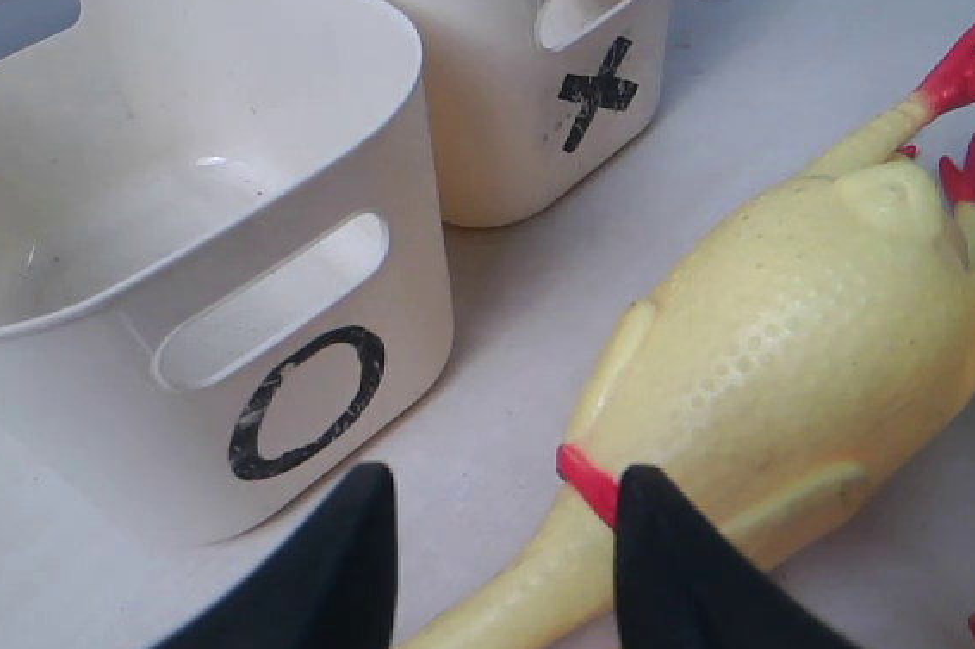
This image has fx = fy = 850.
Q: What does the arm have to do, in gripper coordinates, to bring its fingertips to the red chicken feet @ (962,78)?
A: Right: 16.0 cm, then up: 3.9 cm, then forward: 20.5 cm
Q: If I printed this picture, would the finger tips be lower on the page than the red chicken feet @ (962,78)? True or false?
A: True
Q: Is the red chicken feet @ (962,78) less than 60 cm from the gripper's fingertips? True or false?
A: True
